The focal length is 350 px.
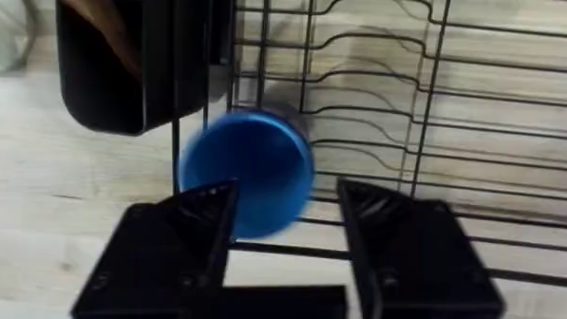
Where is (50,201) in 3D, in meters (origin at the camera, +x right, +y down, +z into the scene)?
(-0.249, 0.045, 0.371)

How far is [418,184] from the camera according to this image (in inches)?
13.23

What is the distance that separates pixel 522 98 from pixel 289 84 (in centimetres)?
20.9

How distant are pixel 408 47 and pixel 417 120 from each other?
6.5 cm

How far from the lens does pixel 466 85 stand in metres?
0.310

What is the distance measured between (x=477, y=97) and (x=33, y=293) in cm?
51.8

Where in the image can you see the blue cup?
(249,173)

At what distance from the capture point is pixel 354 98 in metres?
0.320

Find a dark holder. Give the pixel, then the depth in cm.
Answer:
(89, 83), 22.1 cm

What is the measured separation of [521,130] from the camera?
316 millimetres

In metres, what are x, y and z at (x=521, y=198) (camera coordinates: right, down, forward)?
(0.228, 0.038, 0.332)

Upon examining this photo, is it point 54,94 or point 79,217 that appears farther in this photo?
point 79,217

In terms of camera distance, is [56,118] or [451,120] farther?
[56,118]

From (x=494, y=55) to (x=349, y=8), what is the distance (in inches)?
5.21

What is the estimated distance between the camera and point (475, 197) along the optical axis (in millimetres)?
335

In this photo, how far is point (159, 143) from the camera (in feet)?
1.134

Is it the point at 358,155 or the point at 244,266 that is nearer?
the point at 358,155

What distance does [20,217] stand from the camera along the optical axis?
0.378 metres

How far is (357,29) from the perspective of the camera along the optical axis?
1.001 ft
